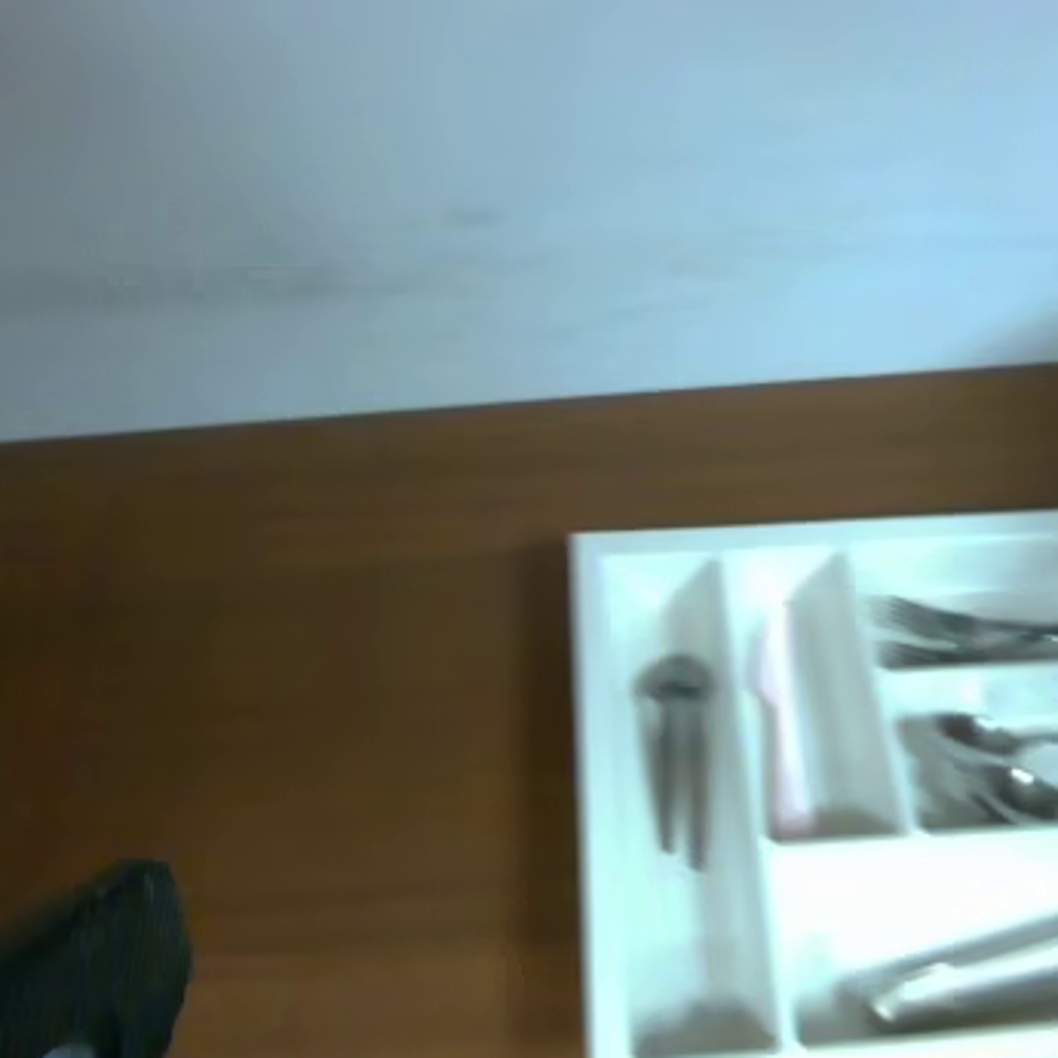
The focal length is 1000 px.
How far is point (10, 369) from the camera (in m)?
0.710
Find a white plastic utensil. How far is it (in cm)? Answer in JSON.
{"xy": [792, 814], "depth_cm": 58.2}
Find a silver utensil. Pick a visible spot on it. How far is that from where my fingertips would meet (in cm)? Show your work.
Where the fingertips would meet: at (653, 906), depth: about 9.5 cm
Silver utensil: at (676, 679), depth: about 62.8 cm
Ahead = object depth - fingertip depth = 62.8 - 9.5 = 53.3 cm
Right of the fingertips: about 0.9 cm
Down from the fingertips: about 4.5 cm
Straight-line distance = sqrt(ahead^2 + right^2 + down^2) = sqrt(53.3^2 + 0.9^2 + 4.5^2) = 53.5 cm
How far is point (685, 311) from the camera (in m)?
0.749
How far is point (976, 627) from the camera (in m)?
0.663
